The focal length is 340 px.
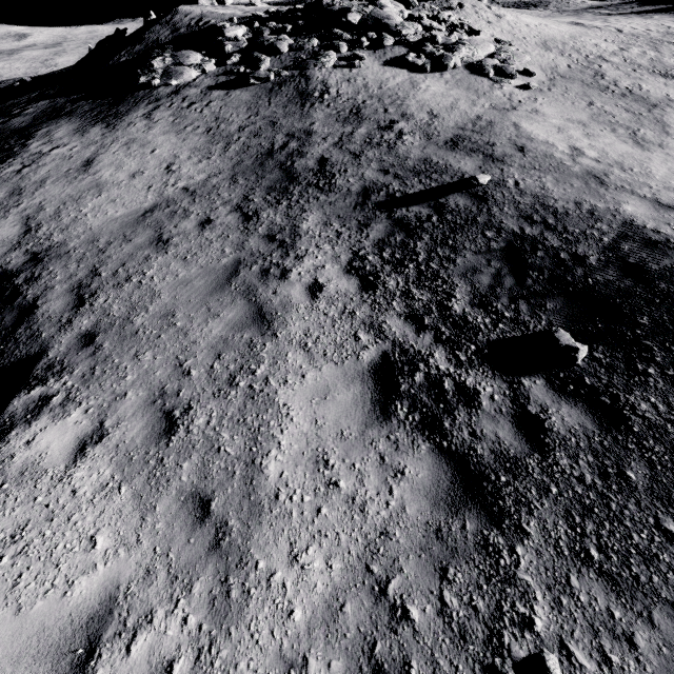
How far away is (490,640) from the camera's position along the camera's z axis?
285 centimetres

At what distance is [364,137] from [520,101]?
7.21m

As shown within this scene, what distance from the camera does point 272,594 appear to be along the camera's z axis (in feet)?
10.4

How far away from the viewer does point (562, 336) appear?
516 centimetres

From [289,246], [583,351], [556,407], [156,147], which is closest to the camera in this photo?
[556,407]

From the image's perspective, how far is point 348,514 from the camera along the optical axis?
3.66 meters

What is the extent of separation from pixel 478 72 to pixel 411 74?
2946mm

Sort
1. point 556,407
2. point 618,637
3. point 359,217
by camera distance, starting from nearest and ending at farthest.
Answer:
point 618,637 → point 556,407 → point 359,217

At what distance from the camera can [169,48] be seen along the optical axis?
56.2 feet

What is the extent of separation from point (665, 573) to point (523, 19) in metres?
29.7

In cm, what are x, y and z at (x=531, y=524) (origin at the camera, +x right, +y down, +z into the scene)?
(200, 194, 347)

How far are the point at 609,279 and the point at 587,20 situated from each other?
137ft

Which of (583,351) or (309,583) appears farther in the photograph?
(583,351)

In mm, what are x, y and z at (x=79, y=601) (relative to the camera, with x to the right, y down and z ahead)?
(-2415, 2484, 3160)

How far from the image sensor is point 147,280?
7125mm

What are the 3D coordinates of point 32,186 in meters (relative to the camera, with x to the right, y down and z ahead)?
(-9.17, -4.52, 10.14)

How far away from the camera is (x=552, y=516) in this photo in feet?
11.5

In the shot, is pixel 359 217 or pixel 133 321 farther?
pixel 359 217

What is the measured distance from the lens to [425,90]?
13.5 meters

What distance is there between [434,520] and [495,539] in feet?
1.97

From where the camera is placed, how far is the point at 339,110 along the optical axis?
12.6m

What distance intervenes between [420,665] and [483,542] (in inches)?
46.6

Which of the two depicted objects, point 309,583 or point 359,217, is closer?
point 309,583
